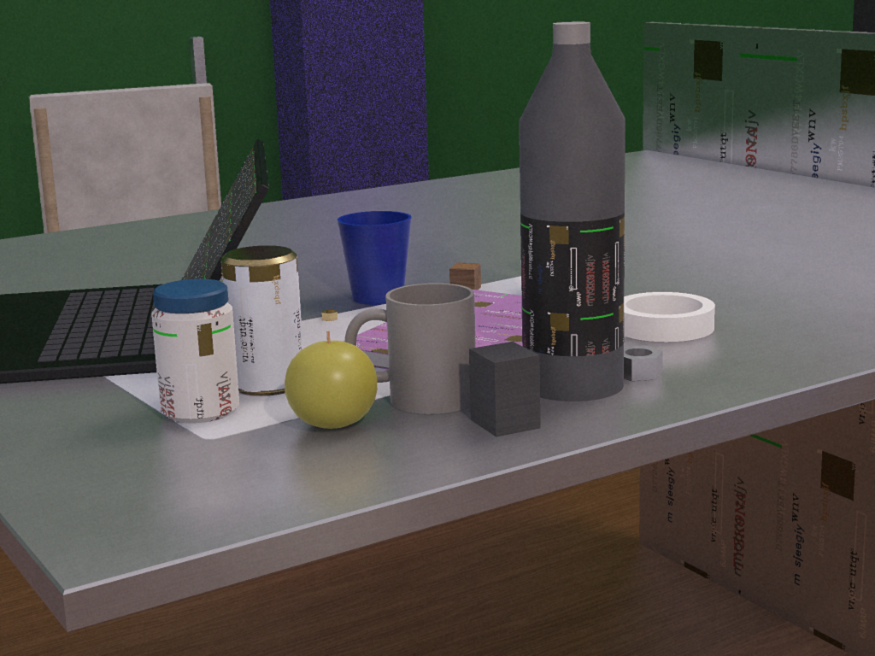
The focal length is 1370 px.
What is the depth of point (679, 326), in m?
1.311
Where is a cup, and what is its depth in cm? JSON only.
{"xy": [375, 253], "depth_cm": 146.0}
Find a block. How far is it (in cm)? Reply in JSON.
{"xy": [505, 388], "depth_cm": 107.4}
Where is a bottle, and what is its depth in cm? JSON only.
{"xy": [573, 224], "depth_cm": 111.5}
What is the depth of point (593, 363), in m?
1.150
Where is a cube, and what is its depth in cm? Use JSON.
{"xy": [466, 275], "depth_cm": 151.1}
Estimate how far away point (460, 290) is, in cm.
116.8
